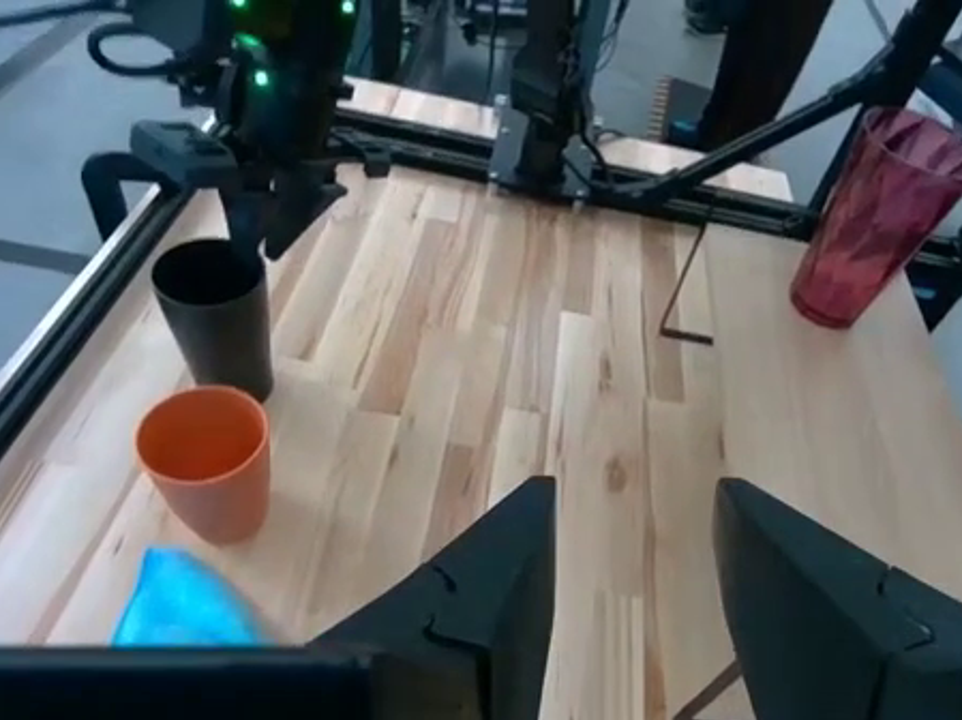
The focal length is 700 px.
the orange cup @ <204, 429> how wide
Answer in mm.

My estimate is 76 millimetres.

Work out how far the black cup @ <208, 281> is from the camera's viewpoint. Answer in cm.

Its depth is about 54 centimetres.

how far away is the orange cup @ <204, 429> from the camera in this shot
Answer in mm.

It's 485 millimetres away.

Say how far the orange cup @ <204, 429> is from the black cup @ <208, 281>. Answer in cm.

Best guess: 13 centimetres.

